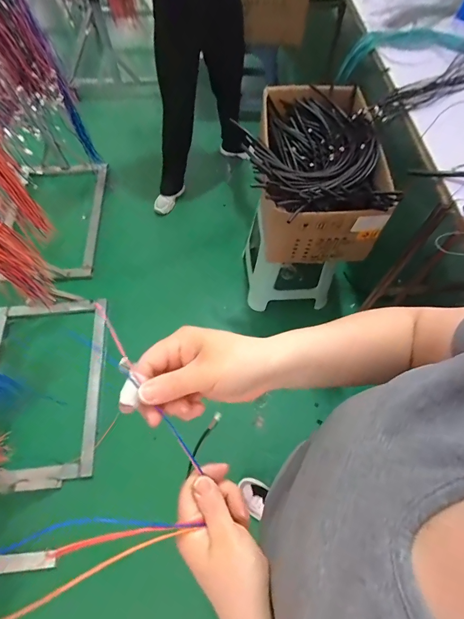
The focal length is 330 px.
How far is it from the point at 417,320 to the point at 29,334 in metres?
1.569

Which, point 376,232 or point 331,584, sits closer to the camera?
point 331,584

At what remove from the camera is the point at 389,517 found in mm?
206

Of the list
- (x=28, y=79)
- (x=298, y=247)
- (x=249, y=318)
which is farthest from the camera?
(x=249, y=318)

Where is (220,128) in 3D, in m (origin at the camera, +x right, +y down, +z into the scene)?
(-0.059, -0.929, 1.688)

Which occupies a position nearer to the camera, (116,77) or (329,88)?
(329,88)

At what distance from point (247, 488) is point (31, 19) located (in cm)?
173.0

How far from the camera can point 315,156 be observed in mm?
1101

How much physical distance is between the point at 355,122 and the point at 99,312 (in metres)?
1.279

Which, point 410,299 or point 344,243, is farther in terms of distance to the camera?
point 410,299

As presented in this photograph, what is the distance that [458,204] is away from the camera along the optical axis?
777mm

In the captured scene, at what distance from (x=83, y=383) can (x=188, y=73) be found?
1.419 m

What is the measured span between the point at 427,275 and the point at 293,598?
1.141m

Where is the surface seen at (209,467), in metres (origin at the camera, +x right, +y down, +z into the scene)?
(-0.019, 0.136, 0.282)

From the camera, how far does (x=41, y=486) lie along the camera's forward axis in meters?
1.176

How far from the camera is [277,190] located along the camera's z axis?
83.8 cm

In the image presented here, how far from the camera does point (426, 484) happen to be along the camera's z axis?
0.201m

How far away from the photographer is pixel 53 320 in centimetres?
150.4

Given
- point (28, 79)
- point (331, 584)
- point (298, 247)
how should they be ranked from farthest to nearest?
1. point (28, 79)
2. point (298, 247)
3. point (331, 584)

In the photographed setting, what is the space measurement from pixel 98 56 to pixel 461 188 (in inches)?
73.55

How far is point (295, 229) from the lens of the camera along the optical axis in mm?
930

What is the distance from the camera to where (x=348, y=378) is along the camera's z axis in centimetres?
33.6

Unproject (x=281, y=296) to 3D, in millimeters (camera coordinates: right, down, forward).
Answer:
(216, -57, 1446)
